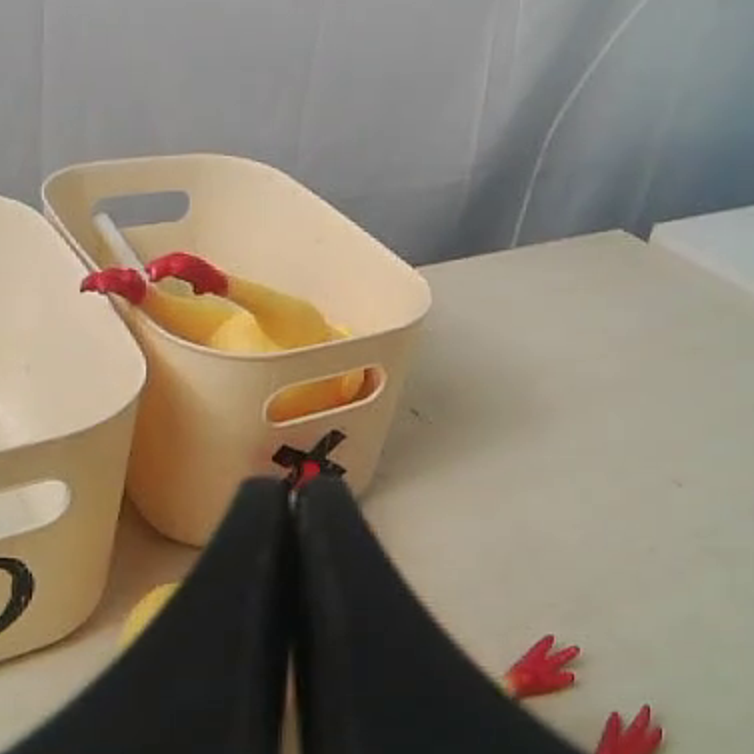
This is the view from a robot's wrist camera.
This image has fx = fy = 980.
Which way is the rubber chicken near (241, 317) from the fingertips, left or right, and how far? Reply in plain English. In the left-right direction, the rubber chicken near (241, 317) is displaced from the claw by 25 millimetres left.
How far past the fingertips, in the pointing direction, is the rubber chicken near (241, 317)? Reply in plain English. The approach-axis offset between the TCP and the rubber chicken near (241, 317) is 373 millimetres.
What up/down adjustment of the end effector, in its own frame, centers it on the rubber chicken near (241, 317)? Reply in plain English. For the arm to point straight at the rubber chicken near (241, 317), its up/down shift in the tool frame is 125 millimetres down.
